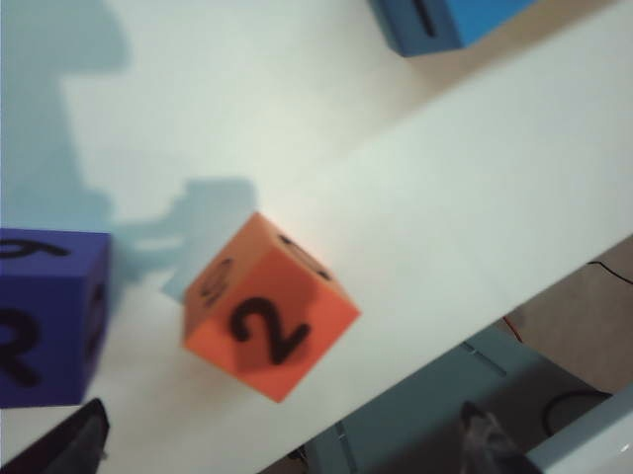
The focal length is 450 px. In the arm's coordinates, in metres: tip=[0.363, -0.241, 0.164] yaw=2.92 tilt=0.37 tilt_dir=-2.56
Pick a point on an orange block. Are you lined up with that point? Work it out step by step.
Orange block: at (269, 309)
Spot straight below the gripper: (246, 289)
Gap right in the image ≈ 0.009 m
Gap up in the image ≈ -0.008 m
Image right, in the arm's axes = (cos(yaw), sin(yaw)) = (cos(2.92), sin(2.92)) = (-0.976, 0.220)
Image up, in the arm's axes = (-sin(yaw), cos(yaw)) = (-0.220, -0.976)
Move = gap right × image right + gap up × image up = 0.009 × (-0.976, 0.220) + (-0.008) × (-0.220, -0.976) = (-0.007, 0.010) m
New position = tip + move = (0.363, -0.241) + (-0.007, 0.010) = (0.356, -0.231) m
Length of the move = √((-0.007)² + 0.010²) = 0.012 m
Lined up (within 0.02 m)? 0.012 < 0.02, so yes
